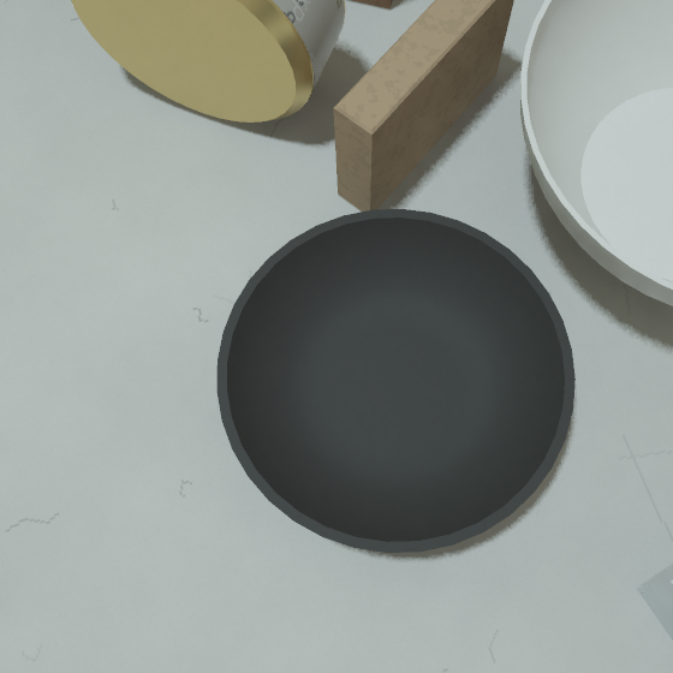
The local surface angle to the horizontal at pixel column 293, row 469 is 45 deg.
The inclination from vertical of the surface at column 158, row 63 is 0 deg.
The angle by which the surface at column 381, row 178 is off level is 90 deg.
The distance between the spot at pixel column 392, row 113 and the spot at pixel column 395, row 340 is 2.8 inches.
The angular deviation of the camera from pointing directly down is 19 deg.
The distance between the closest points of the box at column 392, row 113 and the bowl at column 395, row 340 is 0.4 inches.
